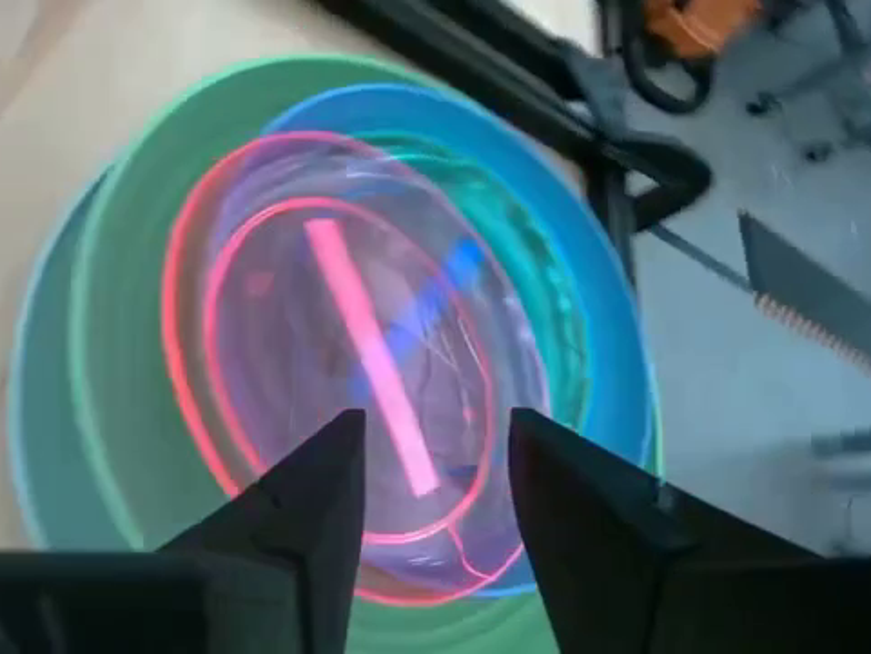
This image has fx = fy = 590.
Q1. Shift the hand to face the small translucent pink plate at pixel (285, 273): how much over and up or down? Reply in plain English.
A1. The gripper is lined up with the small translucent pink plate at pixel (285, 273) once it moves 3.9 cm left and 0.9 cm up.

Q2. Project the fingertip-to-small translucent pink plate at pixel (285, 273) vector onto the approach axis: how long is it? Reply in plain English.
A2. The approach-axis offset between the TCP and the small translucent pink plate at pixel (285, 273) is 8.1 cm.

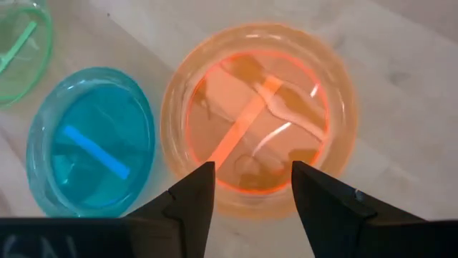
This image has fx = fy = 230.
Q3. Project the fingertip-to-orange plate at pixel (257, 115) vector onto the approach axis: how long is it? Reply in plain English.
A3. The approach-axis offset between the TCP and the orange plate at pixel (257, 115) is 9.0 cm.

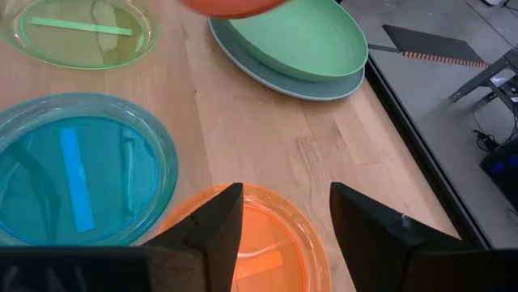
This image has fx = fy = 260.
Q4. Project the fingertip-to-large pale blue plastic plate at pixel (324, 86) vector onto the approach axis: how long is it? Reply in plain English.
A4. The approach-axis offset between the TCP and the large pale blue plastic plate at pixel (324, 86) is 27.8 cm.

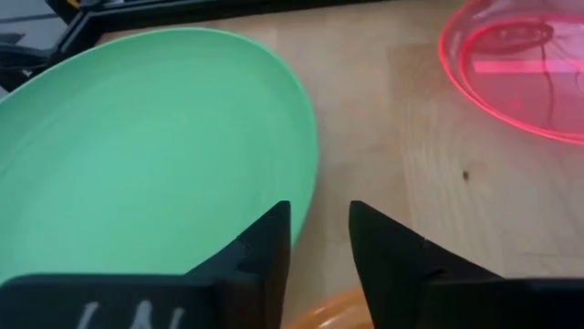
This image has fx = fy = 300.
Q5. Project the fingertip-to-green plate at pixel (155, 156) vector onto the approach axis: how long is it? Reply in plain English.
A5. The approach-axis offset between the TCP and the green plate at pixel (155, 156) is 10.6 cm.

